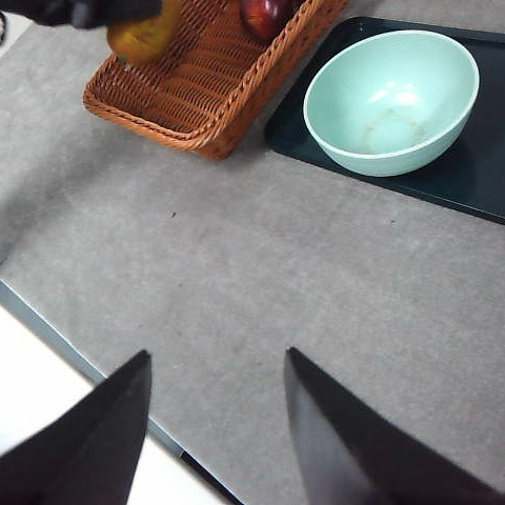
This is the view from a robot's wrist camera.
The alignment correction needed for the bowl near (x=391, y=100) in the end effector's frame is 15 cm to the right and 5 cm up.
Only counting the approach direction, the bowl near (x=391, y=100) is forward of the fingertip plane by 31 cm.
